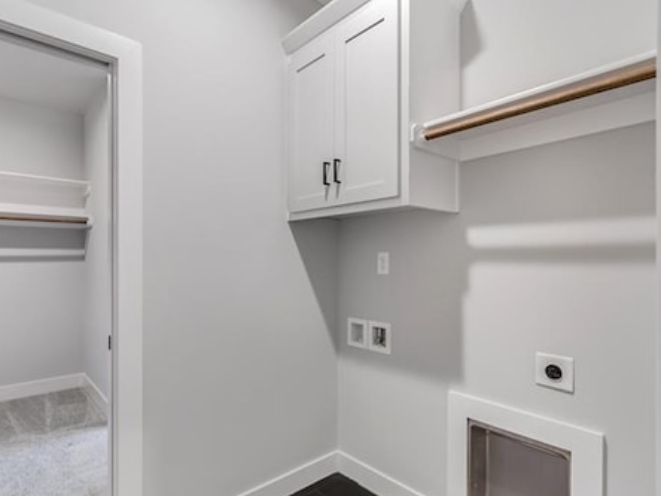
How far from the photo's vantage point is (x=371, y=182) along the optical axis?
5.42 feet

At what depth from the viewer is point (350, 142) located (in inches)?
68.1

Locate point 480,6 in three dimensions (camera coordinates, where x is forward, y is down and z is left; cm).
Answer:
(177, -102, -62)

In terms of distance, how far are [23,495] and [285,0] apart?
2.92 meters

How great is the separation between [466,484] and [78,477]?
208 cm

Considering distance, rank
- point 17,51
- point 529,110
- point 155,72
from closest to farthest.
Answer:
point 529,110, point 155,72, point 17,51

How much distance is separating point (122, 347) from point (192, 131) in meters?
0.95

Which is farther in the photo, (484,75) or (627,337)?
(484,75)

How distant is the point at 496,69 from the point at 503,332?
107 centimetres

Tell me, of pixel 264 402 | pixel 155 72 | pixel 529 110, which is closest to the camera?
pixel 529 110

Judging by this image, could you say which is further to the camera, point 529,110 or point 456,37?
point 456,37

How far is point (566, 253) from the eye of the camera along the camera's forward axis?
1519mm

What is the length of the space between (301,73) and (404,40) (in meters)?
0.59

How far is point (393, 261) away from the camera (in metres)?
2.05

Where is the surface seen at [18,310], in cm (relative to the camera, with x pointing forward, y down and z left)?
(326, 55, 273)

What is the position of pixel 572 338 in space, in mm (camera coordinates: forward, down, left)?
(1499, 328, -860)

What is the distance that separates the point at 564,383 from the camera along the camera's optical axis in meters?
1.50

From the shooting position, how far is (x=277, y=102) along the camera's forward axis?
2038 millimetres

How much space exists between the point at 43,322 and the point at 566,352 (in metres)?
3.94

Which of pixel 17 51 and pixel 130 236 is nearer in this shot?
pixel 130 236

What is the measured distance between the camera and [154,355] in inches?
61.9

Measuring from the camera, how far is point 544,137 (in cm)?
156

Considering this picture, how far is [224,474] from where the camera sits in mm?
1791
